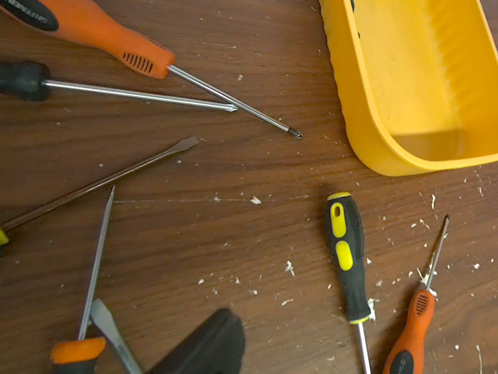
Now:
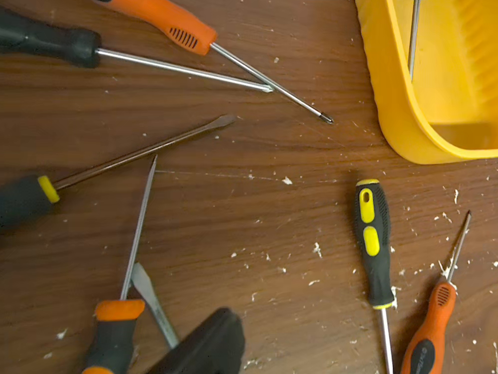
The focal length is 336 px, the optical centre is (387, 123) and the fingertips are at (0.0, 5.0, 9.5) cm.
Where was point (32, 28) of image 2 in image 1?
out of view
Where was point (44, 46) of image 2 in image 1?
out of view
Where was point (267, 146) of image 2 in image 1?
[233, 166]
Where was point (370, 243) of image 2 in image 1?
[343, 257]
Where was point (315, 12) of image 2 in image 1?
[280, 26]
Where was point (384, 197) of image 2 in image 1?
[356, 209]
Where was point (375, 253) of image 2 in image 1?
[349, 267]
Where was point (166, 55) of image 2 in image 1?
[120, 81]
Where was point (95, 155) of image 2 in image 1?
[47, 191]
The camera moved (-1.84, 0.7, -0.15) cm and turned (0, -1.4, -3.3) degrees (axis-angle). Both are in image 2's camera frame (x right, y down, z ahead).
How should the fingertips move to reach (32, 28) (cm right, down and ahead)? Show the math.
In image 1: out of view, so can't triangulate
Depth ≈ 17.6 cm
Right of the camera ≈ -18.6 cm
Down from the camera ≈ -4.7 cm
From the fingertips = (right, down, depth) - fingertips = (-18.6, -4.7, 17.6) - (0.0, 5.0, 9.5) = (-18.6, -9.7, 8.1) cm
Would closing now pinch that exact spot? no
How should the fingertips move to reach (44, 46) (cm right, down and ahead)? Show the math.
In image 1: out of view, so can't triangulate
Depth ≈ 17.9 cm
Right of the camera ≈ -18.4 cm
Down from the camera ≈ -3.9 cm
From the fingertips = (right, down, depth) - fingertips = (-18.4, -3.9, 17.9) - (0.0, 5.0, 9.5) = (-18.4, -8.9, 8.4) cm
Would closing now pinch that exact spot? no
